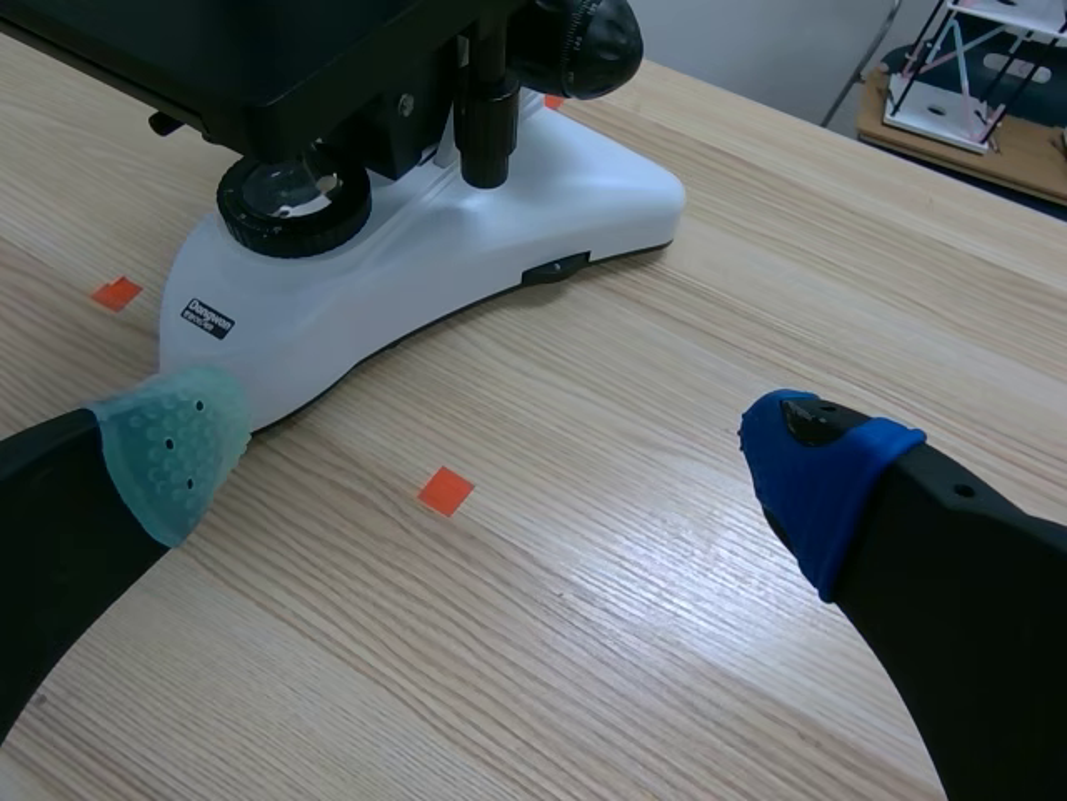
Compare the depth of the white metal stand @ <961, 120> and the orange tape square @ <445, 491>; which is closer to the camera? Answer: orange tape square
